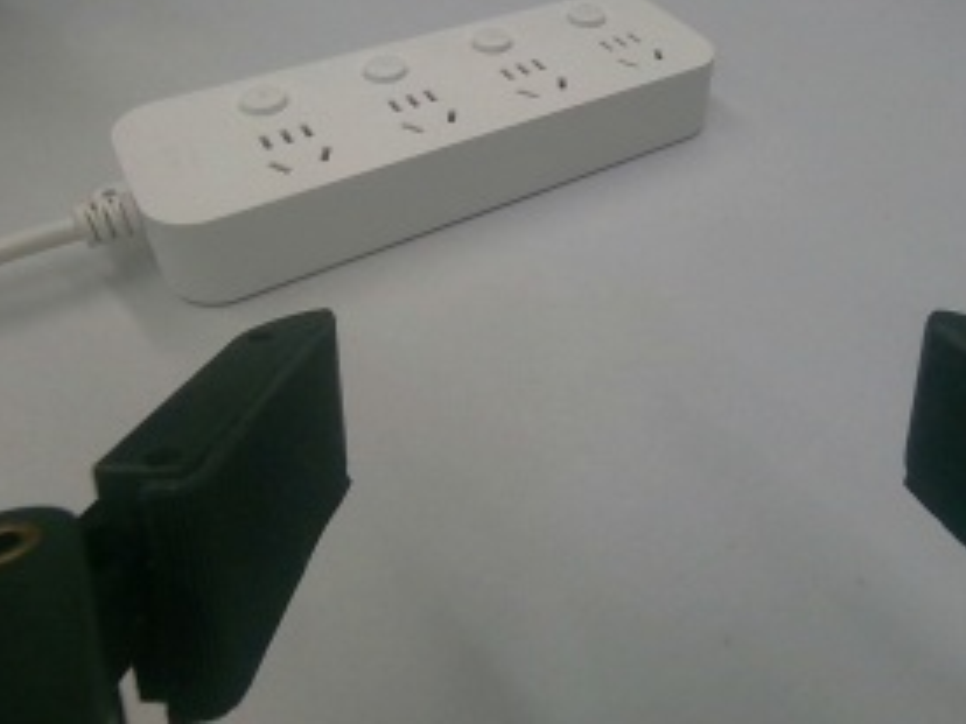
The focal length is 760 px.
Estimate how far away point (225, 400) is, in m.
0.074
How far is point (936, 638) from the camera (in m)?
0.169
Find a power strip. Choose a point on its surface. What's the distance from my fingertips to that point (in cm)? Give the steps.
Where the fingertips would meet: pixel (601, 348), depth ≈ 11.2 cm
Power strip: pixel (299, 166), depth ≈ 22.3 cm
Ahead = object depth − fingertip depth = 22.3 − 11.2 = 11.1 cm
Right of the fingertips ≈ -8.0 cm
Down from the fingertips ≈ -4.7 cm
Distance = √(ahead² + right² + down²) = √(11.1² + (-8.0)² + (-4.7)²) = 14.5 cm
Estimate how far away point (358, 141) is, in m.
0.232
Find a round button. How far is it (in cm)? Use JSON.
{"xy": [386, 68], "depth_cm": 26.2}
